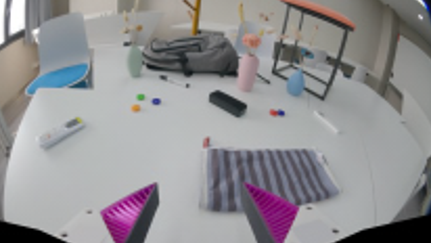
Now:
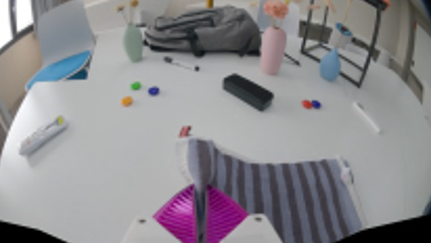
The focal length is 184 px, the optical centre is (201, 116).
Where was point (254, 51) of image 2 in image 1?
[232, 72]
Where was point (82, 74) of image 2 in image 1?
[83, 84]
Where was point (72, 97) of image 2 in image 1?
[83, 102]
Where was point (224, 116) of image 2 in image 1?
[211, 120]
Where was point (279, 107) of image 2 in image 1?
[251, 115]
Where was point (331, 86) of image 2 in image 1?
[296, 99]
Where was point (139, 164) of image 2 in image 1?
[152, 151]
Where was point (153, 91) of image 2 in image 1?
[156, 101]
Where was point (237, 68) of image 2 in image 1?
[219, 85]
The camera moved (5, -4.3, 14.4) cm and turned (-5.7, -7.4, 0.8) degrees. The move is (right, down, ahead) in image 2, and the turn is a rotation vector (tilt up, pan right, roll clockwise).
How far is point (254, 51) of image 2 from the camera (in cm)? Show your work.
Same point in image 1: (232, 72)
Lens distortion: too large to triangulate
Depth ≈ 67.6 cm
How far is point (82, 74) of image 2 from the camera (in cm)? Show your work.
Same point in image 1: (83, 84)
Lens distortion: too large to triangulate
Depth ≈ 74.5 cm
